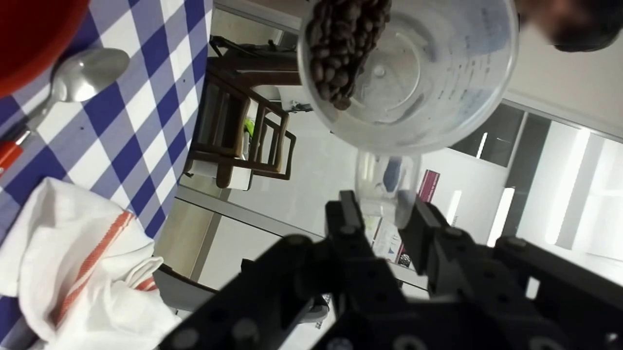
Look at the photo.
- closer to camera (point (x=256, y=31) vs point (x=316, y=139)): Point (x=256, y=31)
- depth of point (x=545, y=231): 8.7 feet
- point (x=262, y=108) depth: 4.6 feet
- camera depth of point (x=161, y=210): 1.6 feet
